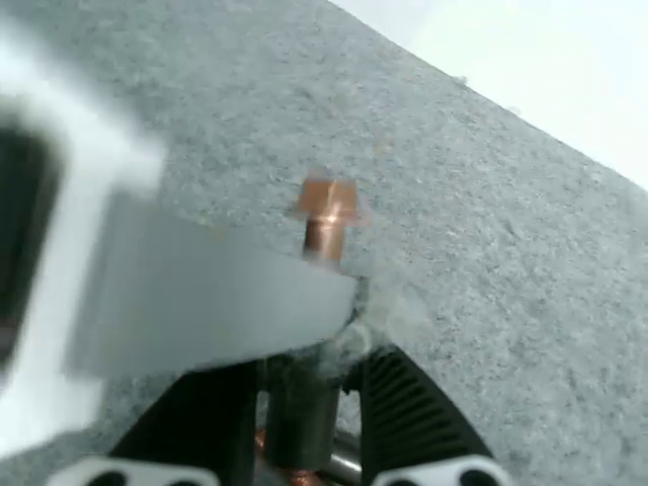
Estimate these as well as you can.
Measured from the camera, the spot at pixel (177,42) is 15.3 in away.
The dark sleeve seen at (300,409) is at a depth of 4.4 in.
In the real scene, the dark sleeve seen at (300,409) and the spot at pixel (392,43) are separated by 19.1 in, point to point.
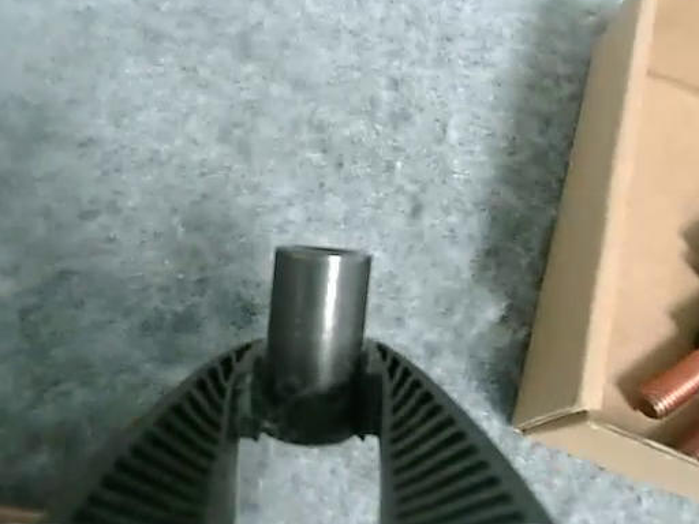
Measured from the camera, the dark sleeve seen at (317,304) is 4.1 in away.
The cardboard box seen at (615,229) is at a depth of 6.3 in.
In the real scene, the dark sleeve seen at (317,304) and the cardboard box seen at (615,229) are separated by 3.7 in, point to point.
